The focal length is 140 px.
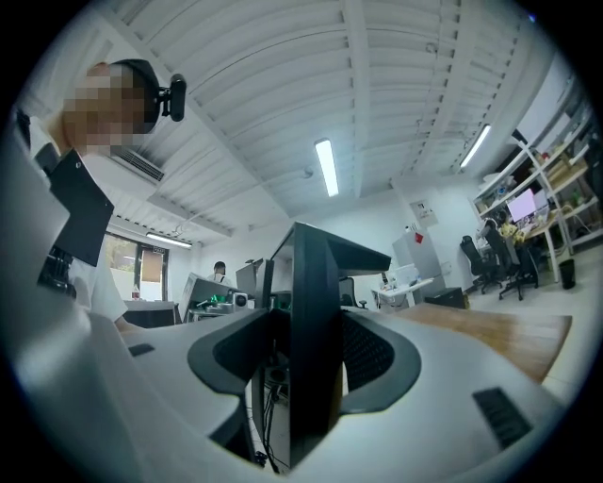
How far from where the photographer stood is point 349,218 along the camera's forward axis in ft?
9.522

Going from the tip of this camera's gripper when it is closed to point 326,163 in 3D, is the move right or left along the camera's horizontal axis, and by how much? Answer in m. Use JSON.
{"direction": "right", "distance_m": 0.308}

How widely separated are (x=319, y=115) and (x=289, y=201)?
1813 mm

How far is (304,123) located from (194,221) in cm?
283.0

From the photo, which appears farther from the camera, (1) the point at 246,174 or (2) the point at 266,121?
(1) the point at 246,174

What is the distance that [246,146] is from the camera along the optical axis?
1.588 m

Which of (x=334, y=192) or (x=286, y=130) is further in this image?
(x=334, y=192)

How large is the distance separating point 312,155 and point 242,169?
40.69 inches

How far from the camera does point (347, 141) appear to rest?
1.786m

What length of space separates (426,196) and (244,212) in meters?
4.002

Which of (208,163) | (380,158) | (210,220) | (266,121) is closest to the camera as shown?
(266,121)

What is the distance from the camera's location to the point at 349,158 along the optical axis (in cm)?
210.5

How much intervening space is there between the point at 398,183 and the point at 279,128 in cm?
265.4

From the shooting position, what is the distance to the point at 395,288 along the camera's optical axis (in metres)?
1.494

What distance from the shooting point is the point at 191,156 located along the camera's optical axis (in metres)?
1.438

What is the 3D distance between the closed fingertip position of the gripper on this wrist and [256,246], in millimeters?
3435

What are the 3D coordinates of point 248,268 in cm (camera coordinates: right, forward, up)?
(-107.2, 266.7, -59.3)

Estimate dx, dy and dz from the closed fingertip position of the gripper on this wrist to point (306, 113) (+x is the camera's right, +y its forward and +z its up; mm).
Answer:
(54, 1228, 1500)

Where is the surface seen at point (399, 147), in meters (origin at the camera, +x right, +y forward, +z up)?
(1.681, 1.944, 1.583)

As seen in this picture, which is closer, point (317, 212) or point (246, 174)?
point (246, 174)

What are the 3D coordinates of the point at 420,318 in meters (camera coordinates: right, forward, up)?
(0.670, 0.603, -0.455)

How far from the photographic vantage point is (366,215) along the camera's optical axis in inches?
110.51

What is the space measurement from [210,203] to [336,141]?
2.477 metres

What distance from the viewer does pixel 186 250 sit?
3664mm

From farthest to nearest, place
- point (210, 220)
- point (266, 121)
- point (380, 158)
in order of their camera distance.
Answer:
point (210, 220), point (380, 158), point (266, 121)

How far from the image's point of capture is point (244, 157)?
5.685ft

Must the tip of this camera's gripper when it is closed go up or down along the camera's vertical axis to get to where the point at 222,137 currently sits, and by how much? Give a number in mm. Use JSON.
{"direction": "up", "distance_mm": 1224}
